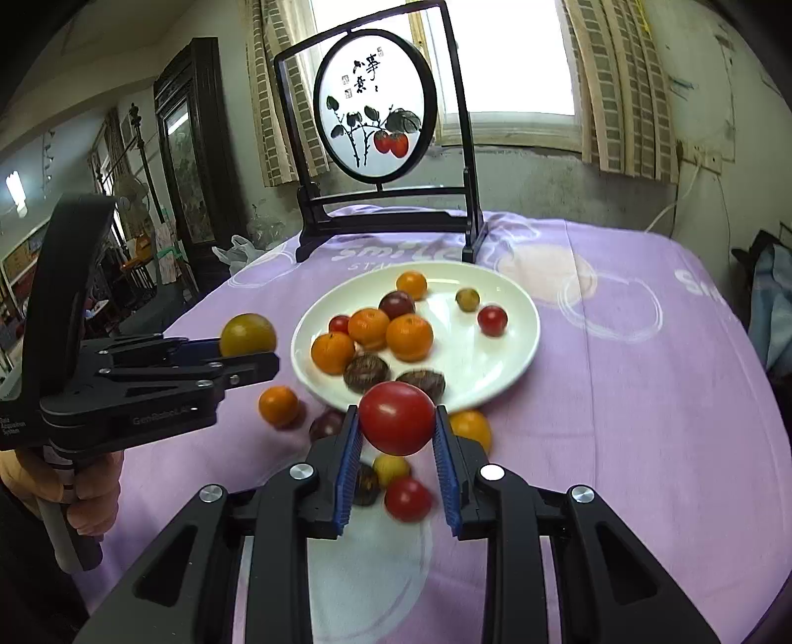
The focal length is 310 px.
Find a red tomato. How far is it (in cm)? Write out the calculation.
Pixel: (397, 417)
Endpoints: (359, 417), (434, 420)
Size in pixels = √((434 - 359)² + (420 - 417)²) = 75 px
True size ≈ 2.8 cm
Depth = focal length · true size / size in pixels = 310 · 2.8 / 75 = 11.6 cm
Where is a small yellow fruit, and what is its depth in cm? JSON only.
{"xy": [391, 467], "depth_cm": 19.8}
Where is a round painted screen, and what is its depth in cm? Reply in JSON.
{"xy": [375, 112], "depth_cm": 40.8}
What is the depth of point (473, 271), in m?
0.374
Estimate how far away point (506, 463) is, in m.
0.204
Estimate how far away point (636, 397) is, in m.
0.211
